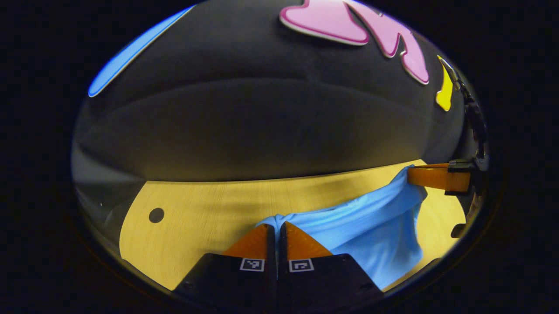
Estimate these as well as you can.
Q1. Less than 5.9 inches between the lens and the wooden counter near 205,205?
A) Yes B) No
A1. B

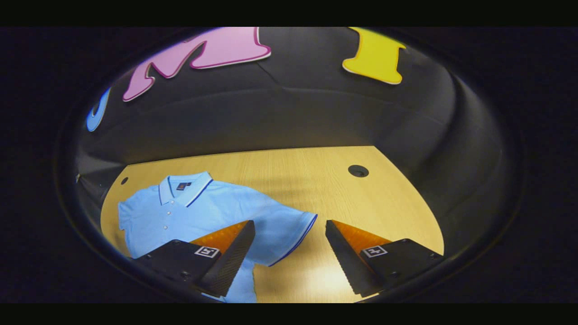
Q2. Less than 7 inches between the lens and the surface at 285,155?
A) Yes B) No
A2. B

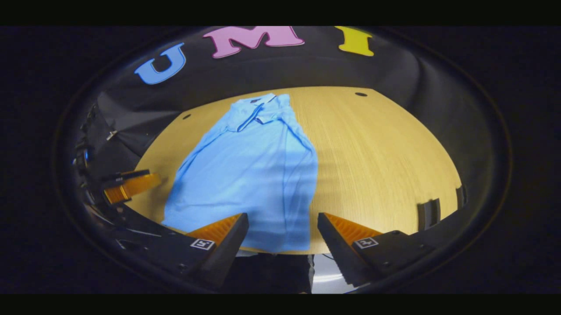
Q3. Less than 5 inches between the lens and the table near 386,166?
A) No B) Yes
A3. A

